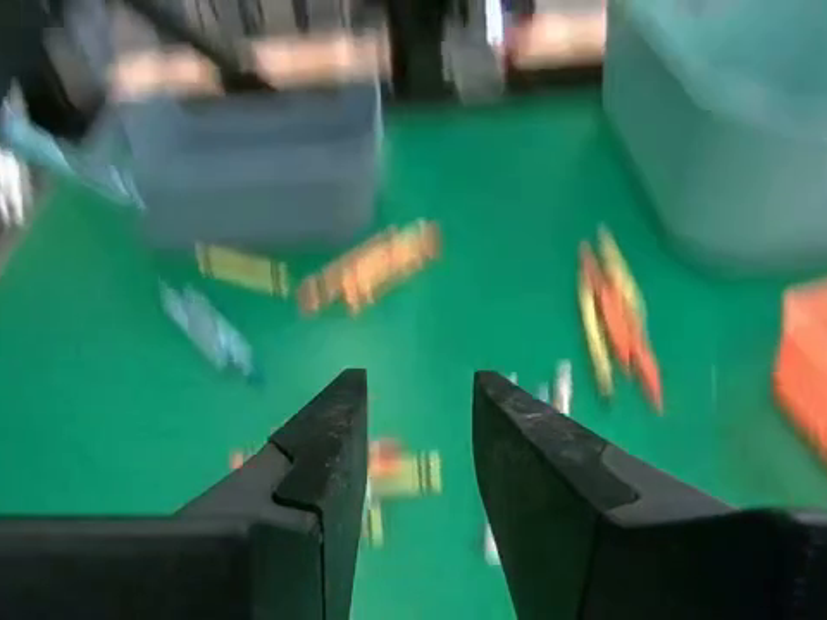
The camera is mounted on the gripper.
Q: lateral offset of the yellow crayon at column 615, row 267 from the end effector's fingertips. Roughly is fine. Say it as you would aloud.
Answer: One hundred fifty millimetres right.
What's the camera's distance to the yellow crayon at column 615, row 267? Roughly is fine. Say it as you would aloud.
Answer: Three hundred seventy-eight millimetres.
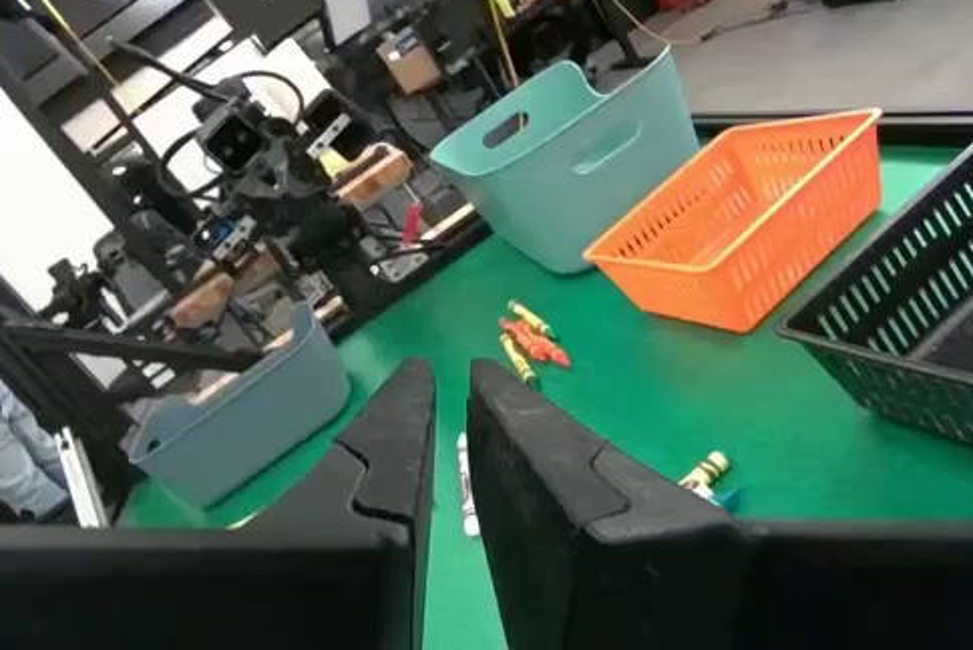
Q: lateral offset of the yellow crayon at column 525, row 314 from the end effector's fingertips. Roughly is fine. Say it as you would aloud.
Answer: Eighty-five millimetres right.
What's the camera's distance to the orange tray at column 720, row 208? Roughly is fine. Say it as you would aloud.
Answer: Four hundred fifty-six millimetres.
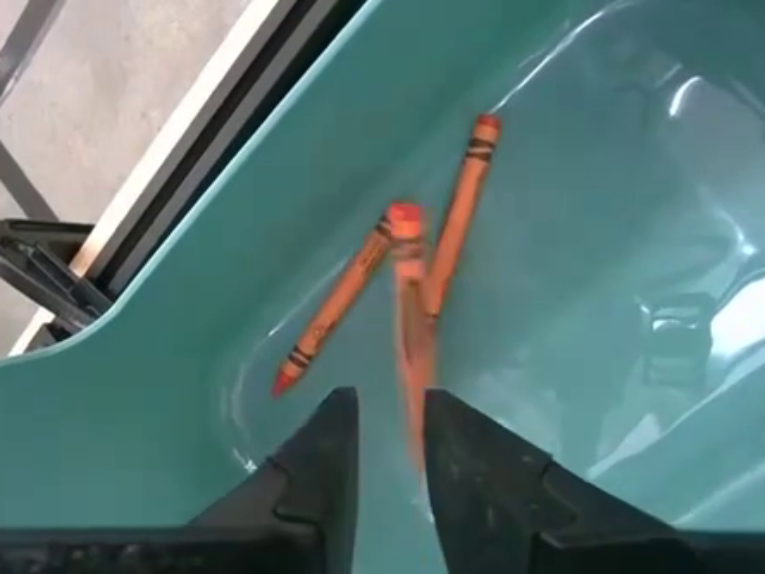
Q: lateral offset of the orange crayon at column 364, row 264 from the end effector's fingertips. Roughly is fine. Say it as you would aloud.
Answer: Two millimetres left.
What's the camera's distance to the orange crayon at column 364, row 264? Roughly is fine. Say it as you would aloud.
Answer: Two hundred eight millimetres.
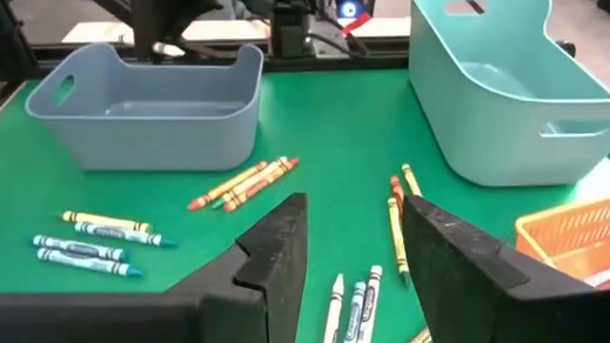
Q: lateral offset of the blue crayon at column 86, row 228 from the end effector's fingertips. Roughly is fine. Say it as you would aloud.
Answer: Two hundred nineteen millimetres left.
What's the camera's distance to the orange basket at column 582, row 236? Roughly is fine. Say it as you would aloud.
Answer: Three hundred twenty-two millimetres.
